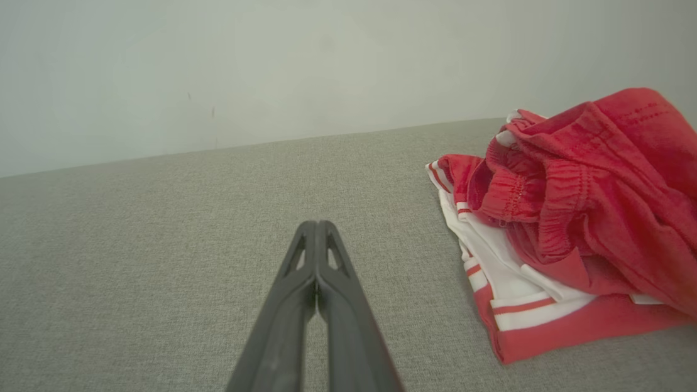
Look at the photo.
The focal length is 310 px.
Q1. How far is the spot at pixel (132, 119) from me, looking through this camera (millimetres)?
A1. 529 mm from the camera.

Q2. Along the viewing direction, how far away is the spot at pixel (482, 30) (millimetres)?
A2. Its depth is about 505 mm.

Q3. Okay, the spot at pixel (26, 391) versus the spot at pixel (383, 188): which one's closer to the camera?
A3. The nearer one is the spot at pixel (26, 391).

